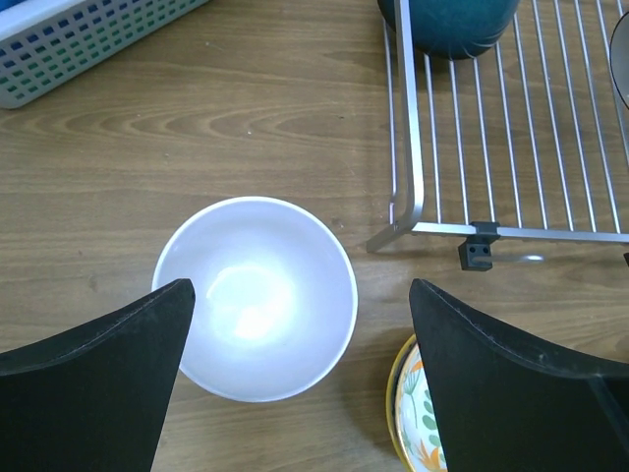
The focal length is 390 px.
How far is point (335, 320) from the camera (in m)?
0.237
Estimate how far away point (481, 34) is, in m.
0.310
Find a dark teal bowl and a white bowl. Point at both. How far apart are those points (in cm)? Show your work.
Dark teal bowl: pixel (450, 29), depth ≈ 30.3 cm
White bowl: pixel (269, 270), depth ≈ 27.9 cm
Offset in the image plane ≈ 23.6 cm
Depth offset = 30.3 - 27.9 = 2.4 cm
Straight-line distance = √(offset in the image plane² + depth offset²) = √(23.6² + 2.4²) = 23.7 cm
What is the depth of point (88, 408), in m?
0.083
